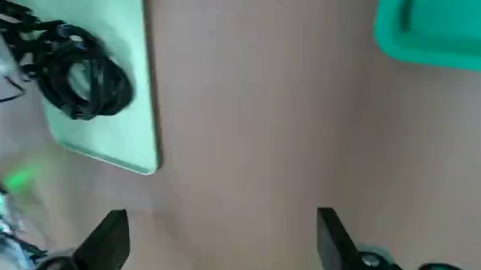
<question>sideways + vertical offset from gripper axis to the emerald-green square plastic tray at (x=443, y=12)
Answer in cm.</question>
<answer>right by 22.1 cm and up by 12.3 cm</answer>
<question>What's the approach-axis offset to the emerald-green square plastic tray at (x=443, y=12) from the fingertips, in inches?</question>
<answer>8.0 in</answer>
